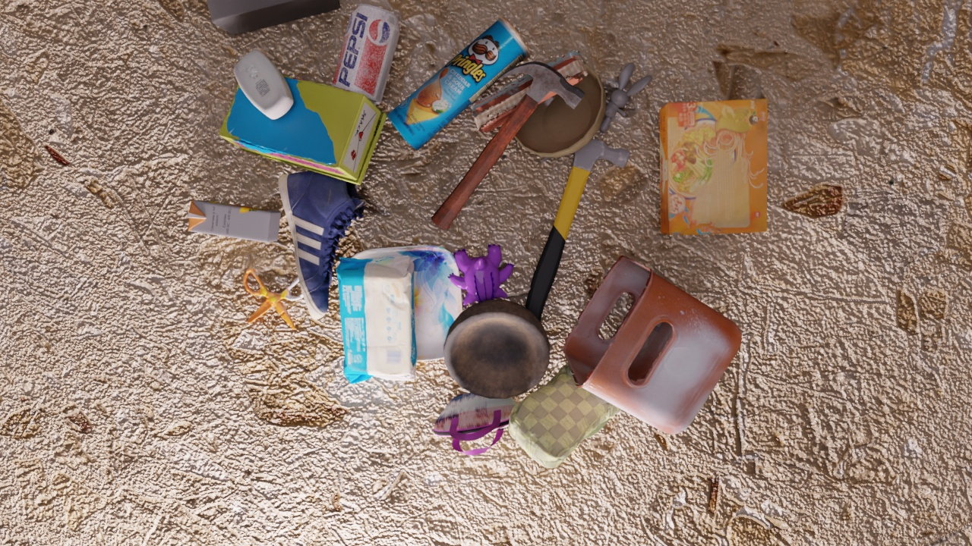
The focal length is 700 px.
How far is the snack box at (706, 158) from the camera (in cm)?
104.8
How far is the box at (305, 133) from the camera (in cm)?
104.7
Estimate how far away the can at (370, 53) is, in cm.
106.4
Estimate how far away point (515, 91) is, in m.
0.998
